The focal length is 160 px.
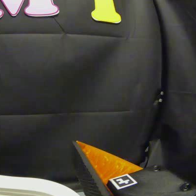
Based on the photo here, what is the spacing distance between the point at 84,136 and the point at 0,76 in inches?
18.78

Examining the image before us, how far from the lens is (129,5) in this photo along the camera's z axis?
0.71 m

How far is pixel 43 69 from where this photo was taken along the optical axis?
0.60 metres

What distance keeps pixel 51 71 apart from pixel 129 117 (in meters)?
0.46

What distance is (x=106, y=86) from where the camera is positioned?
0.72m

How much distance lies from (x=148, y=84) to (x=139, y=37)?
273 mm

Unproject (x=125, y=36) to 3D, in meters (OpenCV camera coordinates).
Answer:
(0.154, -0.327, 0.727)

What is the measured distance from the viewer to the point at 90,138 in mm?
738

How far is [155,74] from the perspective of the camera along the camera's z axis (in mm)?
832

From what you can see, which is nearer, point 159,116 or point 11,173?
point 11,173

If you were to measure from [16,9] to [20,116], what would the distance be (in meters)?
0.53

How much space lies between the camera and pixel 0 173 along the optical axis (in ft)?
1.94

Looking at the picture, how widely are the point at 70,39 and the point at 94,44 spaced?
0.11m

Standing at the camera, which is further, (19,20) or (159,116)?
(159,116)

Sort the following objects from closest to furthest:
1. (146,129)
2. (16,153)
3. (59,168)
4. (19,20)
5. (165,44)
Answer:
(19,20)
(16,153)
(59,168)
(165,44)
(146,129)

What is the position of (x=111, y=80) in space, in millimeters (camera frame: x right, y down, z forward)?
(66, -89, 727)

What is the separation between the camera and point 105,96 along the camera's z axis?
0.73 m

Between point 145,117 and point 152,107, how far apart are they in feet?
0.23

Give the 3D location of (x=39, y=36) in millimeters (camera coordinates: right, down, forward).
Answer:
(-221, -287, 569)

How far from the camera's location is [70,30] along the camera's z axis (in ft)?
2.03

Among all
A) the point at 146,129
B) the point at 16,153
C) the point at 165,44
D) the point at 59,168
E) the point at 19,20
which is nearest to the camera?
the point at 19,20

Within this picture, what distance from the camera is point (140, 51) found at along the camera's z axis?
0.77 meters
